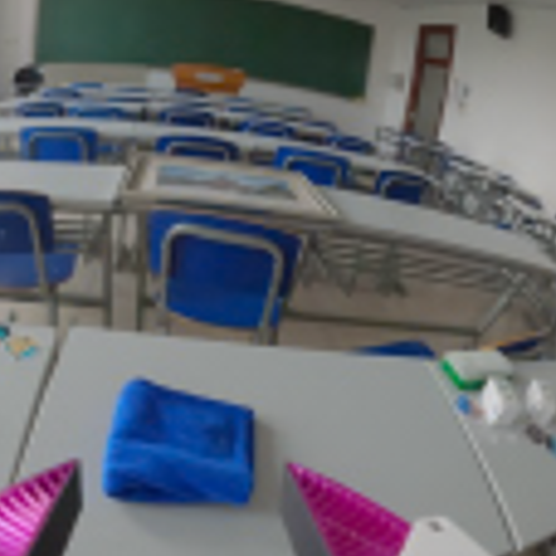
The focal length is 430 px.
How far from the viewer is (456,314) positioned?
2.76 meters

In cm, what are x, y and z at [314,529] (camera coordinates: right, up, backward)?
(1.4, -7.1, -10.7)

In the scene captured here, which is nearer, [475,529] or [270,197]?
[475,529]

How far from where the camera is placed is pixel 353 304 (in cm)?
251.0

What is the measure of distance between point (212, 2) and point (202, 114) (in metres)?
4.52

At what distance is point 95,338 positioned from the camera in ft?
1.89

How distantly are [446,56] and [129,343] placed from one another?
6.95 metres

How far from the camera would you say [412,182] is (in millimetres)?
2258

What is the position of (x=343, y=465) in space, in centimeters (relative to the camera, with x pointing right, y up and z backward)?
(8.9, -22.4, -48.3)

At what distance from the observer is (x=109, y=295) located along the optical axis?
154.0cm

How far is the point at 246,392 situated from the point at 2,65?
7.31m

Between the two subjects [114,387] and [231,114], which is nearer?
[114,387]

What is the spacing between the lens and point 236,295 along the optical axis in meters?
1.24

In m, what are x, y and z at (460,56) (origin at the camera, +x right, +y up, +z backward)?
(2.910, 3.267, -5.269)

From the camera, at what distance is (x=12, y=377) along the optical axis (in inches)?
18.25

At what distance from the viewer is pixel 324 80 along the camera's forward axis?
272.57 inches

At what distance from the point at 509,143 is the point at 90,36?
620.2 cm

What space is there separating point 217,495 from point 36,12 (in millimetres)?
7367

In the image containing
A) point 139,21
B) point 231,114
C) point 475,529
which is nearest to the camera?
point 475,529

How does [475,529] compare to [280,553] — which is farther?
[475,529]

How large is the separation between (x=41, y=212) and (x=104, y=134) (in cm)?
111.3

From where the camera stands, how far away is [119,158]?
206.2 centimetres

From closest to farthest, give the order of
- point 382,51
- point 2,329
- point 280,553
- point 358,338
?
point 280,553 → point 2,329 → point 358,338 → point 382,51
